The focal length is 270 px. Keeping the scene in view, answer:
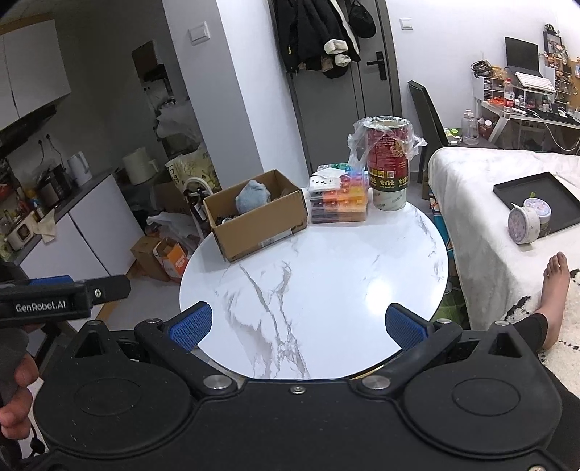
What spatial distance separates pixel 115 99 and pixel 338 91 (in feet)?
6.26

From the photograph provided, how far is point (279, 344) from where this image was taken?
0.40 meters

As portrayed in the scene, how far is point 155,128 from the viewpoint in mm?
1946

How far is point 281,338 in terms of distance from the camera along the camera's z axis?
1.339 ft

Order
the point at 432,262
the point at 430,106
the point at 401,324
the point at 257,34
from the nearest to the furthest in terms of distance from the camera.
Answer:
the point at 401,324 < the point at 432,262 < the point at 257,34 < the point at 430,106

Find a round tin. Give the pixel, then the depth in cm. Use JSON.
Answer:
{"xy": [524, 225], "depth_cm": 69.0}

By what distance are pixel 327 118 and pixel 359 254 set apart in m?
1.67

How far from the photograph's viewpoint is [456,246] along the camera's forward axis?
42.20 inches

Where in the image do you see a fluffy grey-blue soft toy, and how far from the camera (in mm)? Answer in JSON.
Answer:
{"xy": [253, 196], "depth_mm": 621}

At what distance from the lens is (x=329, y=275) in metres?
0.50

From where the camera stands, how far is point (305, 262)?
0.54 metres

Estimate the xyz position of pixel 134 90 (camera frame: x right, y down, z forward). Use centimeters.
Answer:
(-137.3, -125.1, 170.9)

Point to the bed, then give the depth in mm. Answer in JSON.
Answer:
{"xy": [482, 203], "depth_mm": 935}

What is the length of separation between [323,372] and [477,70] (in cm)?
209.7

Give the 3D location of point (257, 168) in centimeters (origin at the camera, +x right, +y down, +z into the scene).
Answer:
(-18.7, -33.1, 122.8)

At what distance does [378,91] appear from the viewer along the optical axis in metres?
1.68

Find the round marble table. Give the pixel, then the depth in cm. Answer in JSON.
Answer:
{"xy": [326, 283], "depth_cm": 48.4}

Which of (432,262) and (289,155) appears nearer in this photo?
(432,262)

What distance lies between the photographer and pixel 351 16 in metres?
1.23

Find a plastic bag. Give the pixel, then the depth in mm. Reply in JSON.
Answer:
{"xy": [359, 141], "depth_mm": 551}

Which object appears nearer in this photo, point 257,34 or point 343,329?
point 343,329

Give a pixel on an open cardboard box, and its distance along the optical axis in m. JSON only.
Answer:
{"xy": [261, 232], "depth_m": 0.569}

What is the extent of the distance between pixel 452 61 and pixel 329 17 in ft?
3.05
